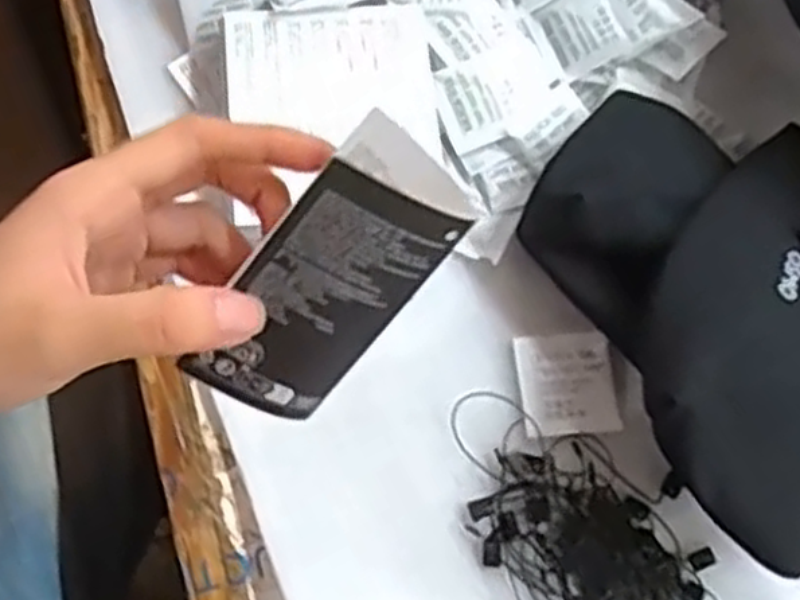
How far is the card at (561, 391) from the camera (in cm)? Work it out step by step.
Edge pixels: (517, 383), (615, 383)
Real span: about 4.1 cm
Apparent span = 615 - 517 = 98 px
Focal length: about 980 px
Distance = focal length * real span / apparent span = 980 * 4.1 / 98 = 41.0 cm
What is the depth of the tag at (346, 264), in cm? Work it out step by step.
Edge pixels: (429, 154), (230, 398)
Real span: about 8.9 cm
Apparent span = sqrt((429 - 230)^2 + (398 - 154)^2) = 315 px
Distance = focal length * real span / apparent span = 980 * 8.9 / 315 = 27.7 cm
